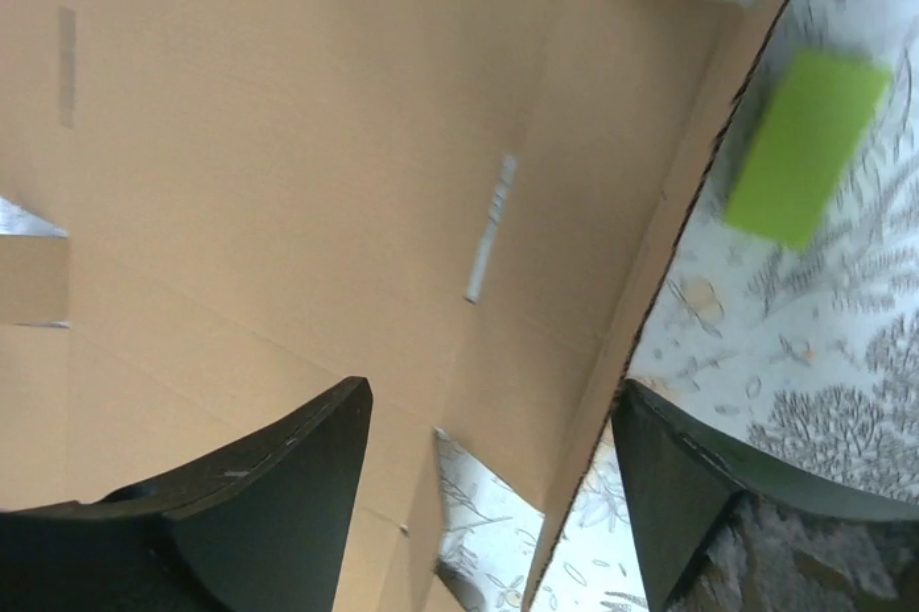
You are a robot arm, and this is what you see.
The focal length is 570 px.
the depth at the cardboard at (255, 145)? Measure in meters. 0.261 meters
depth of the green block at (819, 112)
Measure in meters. 0.167 meters
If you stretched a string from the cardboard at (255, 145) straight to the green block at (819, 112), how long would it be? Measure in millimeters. 227 millimeters
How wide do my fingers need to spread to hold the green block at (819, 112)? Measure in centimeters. 2.8 centimeters
